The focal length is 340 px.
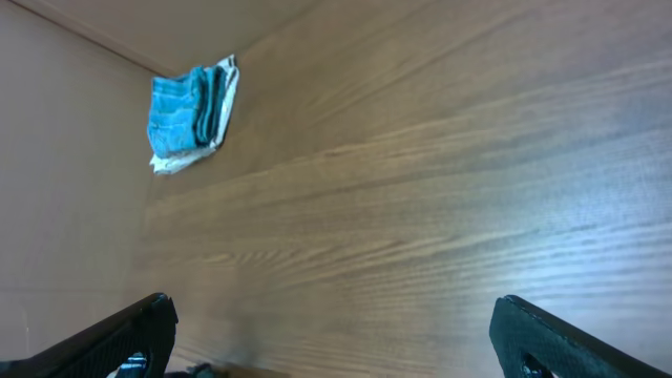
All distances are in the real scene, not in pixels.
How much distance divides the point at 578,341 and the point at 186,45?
3.380ft

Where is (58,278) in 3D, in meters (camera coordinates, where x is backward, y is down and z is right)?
(-0.826, 0.224, -0.673)

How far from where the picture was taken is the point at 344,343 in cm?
45.1

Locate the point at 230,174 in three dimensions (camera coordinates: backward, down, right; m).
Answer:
(-0.753, -0.028, -0.227)

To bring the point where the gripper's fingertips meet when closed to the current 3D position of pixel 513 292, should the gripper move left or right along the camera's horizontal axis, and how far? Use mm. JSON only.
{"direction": "right", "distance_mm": 186}

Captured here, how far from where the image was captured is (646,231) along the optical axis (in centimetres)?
29.7

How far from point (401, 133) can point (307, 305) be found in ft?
0.949

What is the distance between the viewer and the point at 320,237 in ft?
1.747

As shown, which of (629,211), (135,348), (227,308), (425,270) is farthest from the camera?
(227,308)

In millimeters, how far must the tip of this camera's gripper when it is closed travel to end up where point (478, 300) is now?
325

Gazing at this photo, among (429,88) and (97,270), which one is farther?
(97,270)

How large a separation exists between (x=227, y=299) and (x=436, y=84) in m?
0.515

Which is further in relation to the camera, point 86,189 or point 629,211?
point 86,189

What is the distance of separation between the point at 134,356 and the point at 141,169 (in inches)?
42.16

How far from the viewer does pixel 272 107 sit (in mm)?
727

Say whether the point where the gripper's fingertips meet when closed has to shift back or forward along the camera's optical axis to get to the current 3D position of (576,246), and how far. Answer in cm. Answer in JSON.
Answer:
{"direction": "forward", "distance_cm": 23.0}

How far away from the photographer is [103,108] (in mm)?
947

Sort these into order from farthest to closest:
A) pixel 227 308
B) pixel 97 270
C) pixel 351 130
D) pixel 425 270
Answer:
pixel 97 270 > pixel 227 308 > pixel 351 130 > pixel 425 270

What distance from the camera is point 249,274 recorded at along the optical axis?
611mm

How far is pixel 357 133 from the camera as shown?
1.799 ft

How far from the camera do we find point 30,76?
0.833 m

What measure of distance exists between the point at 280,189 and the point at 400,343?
33.8 centimetres

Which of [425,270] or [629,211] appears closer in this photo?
[629,211]

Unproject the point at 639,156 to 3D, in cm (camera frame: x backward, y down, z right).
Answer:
(-31.5, -2.8, 28.7)

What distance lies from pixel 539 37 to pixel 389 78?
0.685ft

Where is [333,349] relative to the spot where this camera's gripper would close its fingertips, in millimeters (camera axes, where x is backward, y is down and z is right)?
(-363, 184, 1)

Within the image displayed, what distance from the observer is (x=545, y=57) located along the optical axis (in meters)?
0.397
